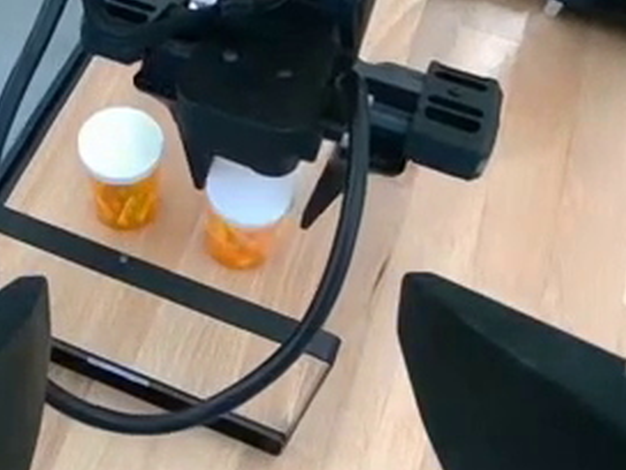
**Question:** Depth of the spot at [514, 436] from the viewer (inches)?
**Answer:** Looks like 3.5 in.

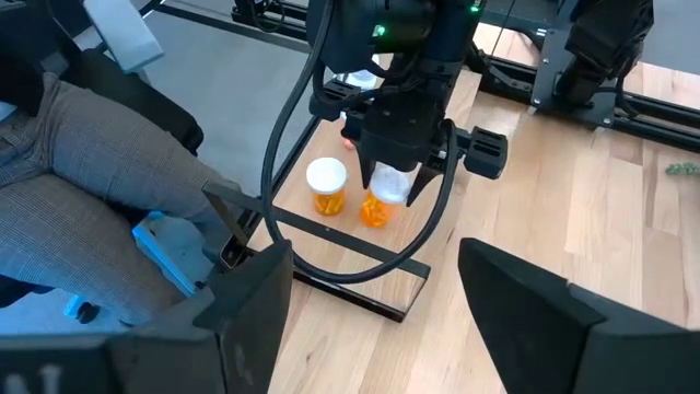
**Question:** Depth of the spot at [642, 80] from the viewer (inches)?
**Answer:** Looks like 24.5 in.

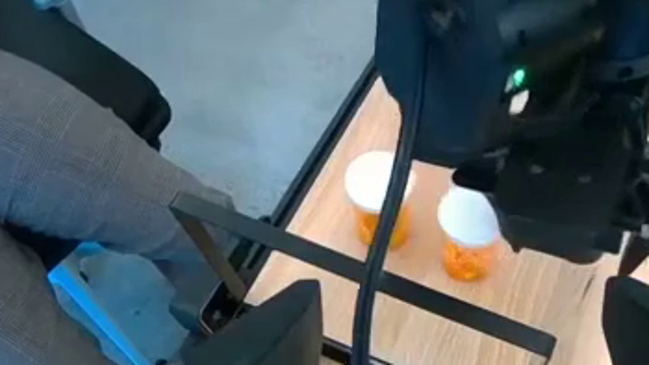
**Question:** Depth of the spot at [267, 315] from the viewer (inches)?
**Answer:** Looks like 3.5 in.

